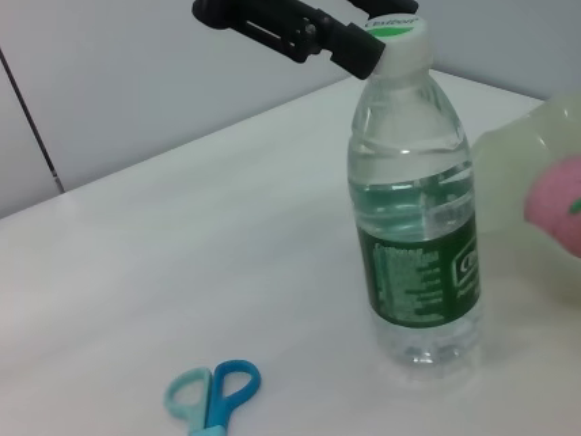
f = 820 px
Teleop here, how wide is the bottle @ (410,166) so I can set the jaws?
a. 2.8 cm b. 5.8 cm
b. 5.8 cm

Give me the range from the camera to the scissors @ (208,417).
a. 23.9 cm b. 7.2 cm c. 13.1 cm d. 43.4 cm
d. 43.4 cm

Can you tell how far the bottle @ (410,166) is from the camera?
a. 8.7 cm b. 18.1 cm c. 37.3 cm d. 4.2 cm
c. 37.3 cm

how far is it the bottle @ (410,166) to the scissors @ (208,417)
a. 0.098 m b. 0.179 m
b. 0.179 m

